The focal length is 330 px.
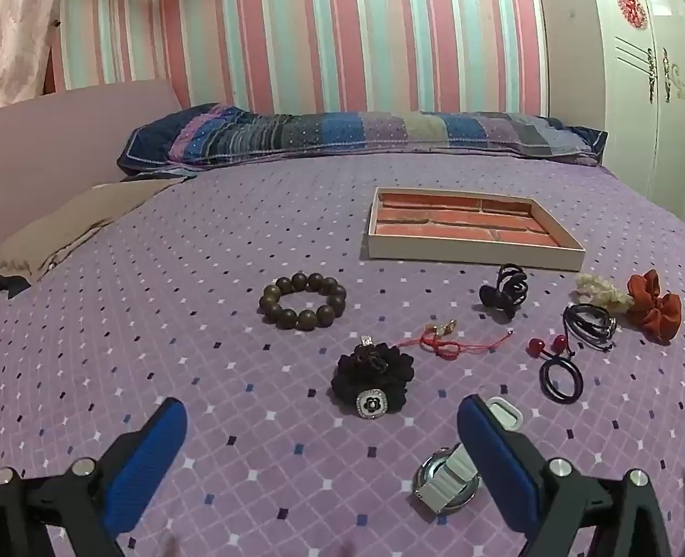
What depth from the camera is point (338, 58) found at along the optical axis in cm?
156.7

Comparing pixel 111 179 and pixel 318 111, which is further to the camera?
pixel 318 111

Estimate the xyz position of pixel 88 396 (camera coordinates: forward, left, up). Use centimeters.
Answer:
(24.1, 25.2, -11.4)

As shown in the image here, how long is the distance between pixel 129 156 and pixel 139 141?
0.09 meters

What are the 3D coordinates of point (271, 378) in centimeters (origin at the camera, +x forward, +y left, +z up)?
(26.9, 6.0, -8.5)

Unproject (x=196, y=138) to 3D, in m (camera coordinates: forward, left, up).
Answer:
(1.295, 0.647, 0.647)

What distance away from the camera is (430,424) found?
0.22 metres

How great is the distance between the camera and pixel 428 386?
10.00 inches

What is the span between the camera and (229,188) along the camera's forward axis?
0.89 m

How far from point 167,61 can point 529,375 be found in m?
2.35

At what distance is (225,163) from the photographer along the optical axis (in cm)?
123.9

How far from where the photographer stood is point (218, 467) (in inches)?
7.84

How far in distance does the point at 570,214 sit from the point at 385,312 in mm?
568

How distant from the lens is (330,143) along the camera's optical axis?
1.20m

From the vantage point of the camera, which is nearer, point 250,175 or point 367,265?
point 367,265

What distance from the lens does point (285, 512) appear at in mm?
174

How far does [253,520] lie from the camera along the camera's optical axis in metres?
0.17

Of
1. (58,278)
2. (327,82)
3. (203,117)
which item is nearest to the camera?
(58,278)

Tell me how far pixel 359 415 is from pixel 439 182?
0.70 meters

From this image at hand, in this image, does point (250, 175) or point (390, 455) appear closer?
point (390, 455)

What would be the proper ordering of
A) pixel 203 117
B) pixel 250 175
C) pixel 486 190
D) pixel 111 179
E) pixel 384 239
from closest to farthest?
pixel 384 239, pixel 486 190, pixel 250 175, pixel 111 179, pixel 203 117

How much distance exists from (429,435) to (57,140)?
4.944ft

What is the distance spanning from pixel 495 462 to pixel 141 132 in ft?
5.66
